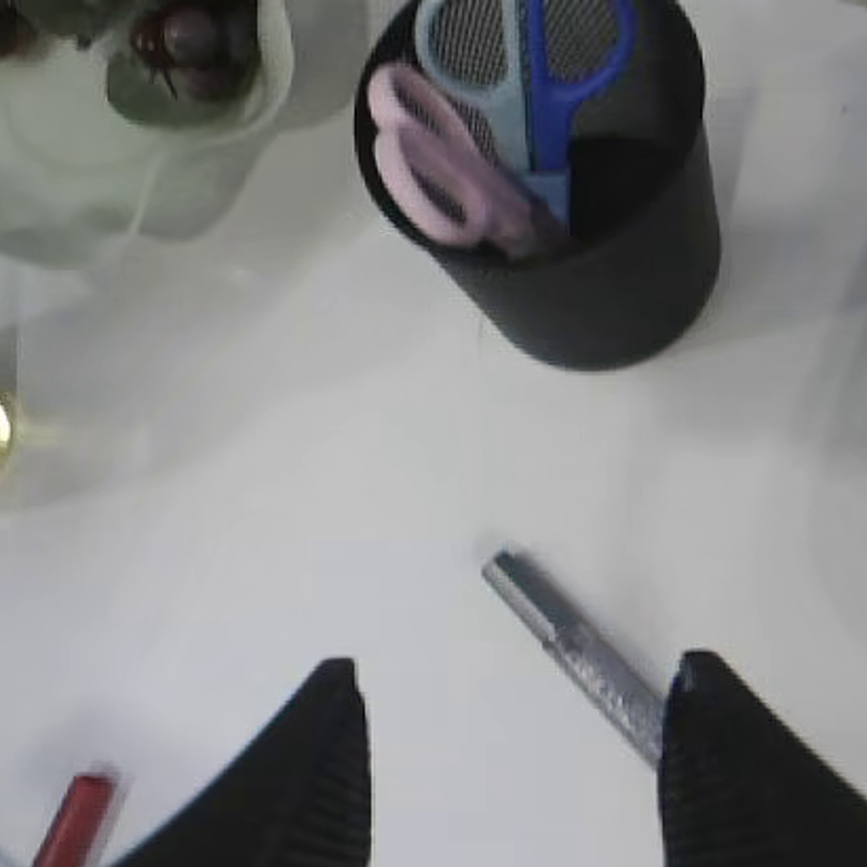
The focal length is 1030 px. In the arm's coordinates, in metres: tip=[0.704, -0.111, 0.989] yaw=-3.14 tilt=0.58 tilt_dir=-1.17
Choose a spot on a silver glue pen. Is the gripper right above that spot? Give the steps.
Silver glue pen: at (633, 707)
Spot straight below the gripper: (658, 615)
Offset right in the image ≈ -0.008 m
Offset up in the image ≈ -0.027 m
Image right, in the arm's axes = (cos(yaw), sin(yaw)) = (cos(-3.14), sin(-3.14)) = (-1.000, -0.002)
Image up, in the arm's axes = (-sin(yaw), cos(yaw)) = (0.002, -1.000)
Move = offset right * image right + offset up * image up = -0.008 * (-1.000, -0.002) + (-0.027) * (0.002, -1.000) = (0.008, 0.027) m
Goal = tip + move = (0.704, -0.111) + (0.008, 0.027) = (0.712, -0.084) m
Distance to move = sqrt(0.008^2 + 0.027^2) = 0.028 m
Lined up (within 0.02 m)? 0.028 >= 0.02, so no
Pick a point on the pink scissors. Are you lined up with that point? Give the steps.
Pink scissors: at (460, 201)
Spot straight below the gripper: (658, 615)
Offset right in the image ≈ -0.037 m
Offset up in the image ≈ 0.101 m
Image right, in the arm's axes = (cos(yaw), sin(yaw)) = (cos(-3.14), sin(-3.14)) = (-1.000, -0.002)
Image up, in the arm's axes = (-sin(yaw), cos(yaw)) = (0.002, -1.000)
Move = offset right * image right + offset up * image up = -0.037 * (-1.000, -0.002) + 0.101 * (0.002, -1.000) = (0.037, -0.101) m
Goal = tip + move = (0.704, -0.111) + (0.037, -0.101) = (0.741, -0.212) m
Distance to move = sqrt(0.037^2 + (-0.101)^2) = 0.108 m
Lined up (within 0.02 m)? 0.108 >= 0.02, so no
